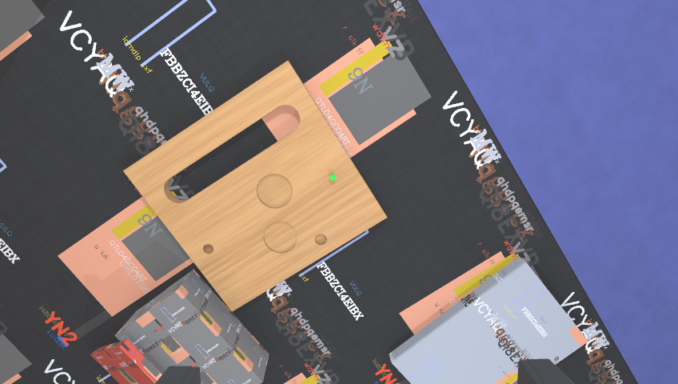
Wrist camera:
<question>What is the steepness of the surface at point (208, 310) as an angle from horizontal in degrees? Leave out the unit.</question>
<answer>90</answer>
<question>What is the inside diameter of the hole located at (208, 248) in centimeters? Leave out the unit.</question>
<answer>1</answer>
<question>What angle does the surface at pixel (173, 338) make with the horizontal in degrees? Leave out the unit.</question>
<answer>0</answer>
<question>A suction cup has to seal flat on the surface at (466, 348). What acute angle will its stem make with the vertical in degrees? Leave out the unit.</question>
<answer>0</answer>
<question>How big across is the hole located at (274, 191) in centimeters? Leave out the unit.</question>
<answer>4</answer>
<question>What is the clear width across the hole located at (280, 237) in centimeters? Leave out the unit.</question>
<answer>4</answer>
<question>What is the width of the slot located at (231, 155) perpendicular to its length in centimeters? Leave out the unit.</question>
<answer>3</answer>
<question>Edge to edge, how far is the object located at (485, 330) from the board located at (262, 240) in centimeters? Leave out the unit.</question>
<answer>14</answer>
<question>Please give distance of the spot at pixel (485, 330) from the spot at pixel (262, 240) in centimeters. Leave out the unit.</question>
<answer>28</answer>
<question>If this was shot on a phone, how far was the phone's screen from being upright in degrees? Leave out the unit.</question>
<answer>77</answer>
